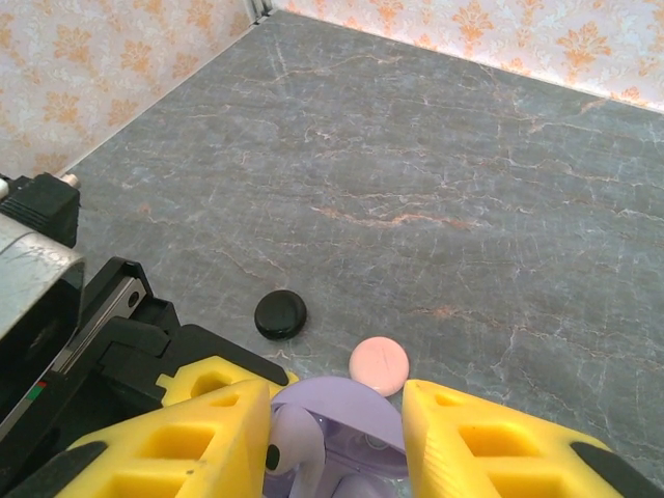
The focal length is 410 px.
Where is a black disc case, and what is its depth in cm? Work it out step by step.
Pixel: (280, 312)
Edge pixels: (261, 334), (299, 297)
Size in pixels = sqrt((299 - 261)**2 + (334 - 297)**2) = 53 px
True size ~ 4.8 cm
Distance from the camera = focal length * true size / size in pixels = 410 * 4.8 / 53 = 37.1 cm
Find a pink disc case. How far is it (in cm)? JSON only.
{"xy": [380, 364], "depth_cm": 33.0}
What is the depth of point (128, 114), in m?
0.69
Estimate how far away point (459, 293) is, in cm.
37.4
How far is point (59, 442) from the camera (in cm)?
11.1
